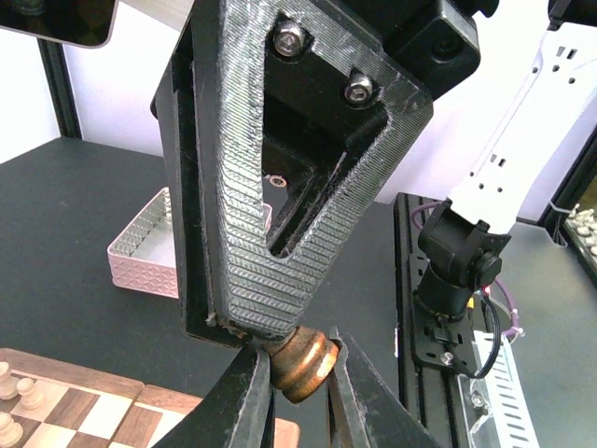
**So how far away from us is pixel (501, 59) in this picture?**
591 mm

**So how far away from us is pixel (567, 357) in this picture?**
449 mm

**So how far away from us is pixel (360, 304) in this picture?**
479 mm

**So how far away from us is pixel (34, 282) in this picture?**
437 mm

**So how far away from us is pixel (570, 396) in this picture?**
403 mm

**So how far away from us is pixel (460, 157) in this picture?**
690 mm

